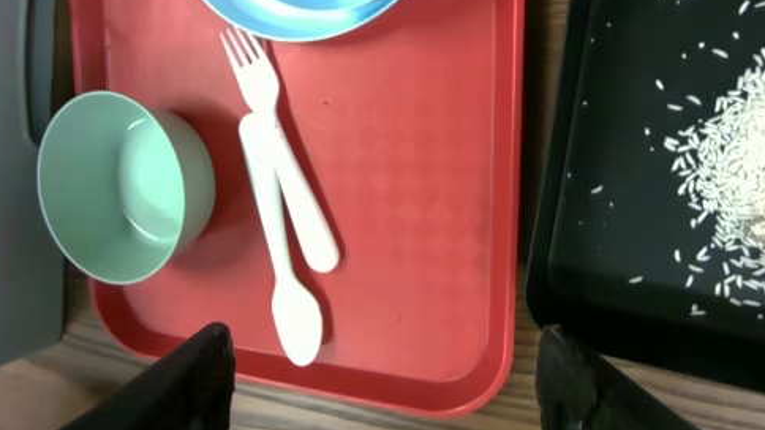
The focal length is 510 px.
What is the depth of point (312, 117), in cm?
31.1
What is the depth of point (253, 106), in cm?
31.6
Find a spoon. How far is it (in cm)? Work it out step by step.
Pixel: (296, 305)
Edge pixels: (247, 114), (309, 363)
Span in pixels = sqrt((309 - 247)**2 + (363 - 114)**2) = 257 px
True span ~ 15.9 cm
Distance from the camera = focal length * true span / span in pixels = 510 * 15.9 / 257 = 31.6 cm
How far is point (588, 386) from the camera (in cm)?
7.1
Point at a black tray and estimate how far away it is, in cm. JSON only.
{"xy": [629, 318], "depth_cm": 26.2}
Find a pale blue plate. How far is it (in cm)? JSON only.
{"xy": [267, 16], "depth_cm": 30.2}
